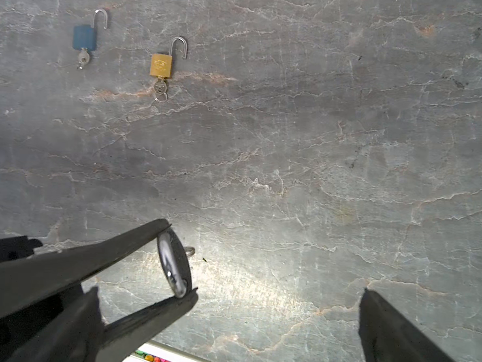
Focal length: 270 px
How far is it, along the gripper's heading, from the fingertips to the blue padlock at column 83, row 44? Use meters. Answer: 0.291
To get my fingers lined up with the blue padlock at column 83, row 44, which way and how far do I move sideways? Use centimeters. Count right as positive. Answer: -17.4
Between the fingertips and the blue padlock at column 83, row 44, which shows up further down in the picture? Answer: the fingertips
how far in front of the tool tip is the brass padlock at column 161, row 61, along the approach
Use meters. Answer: 0.270
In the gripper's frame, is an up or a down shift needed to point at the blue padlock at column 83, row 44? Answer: up
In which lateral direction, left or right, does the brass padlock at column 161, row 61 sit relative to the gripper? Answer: left
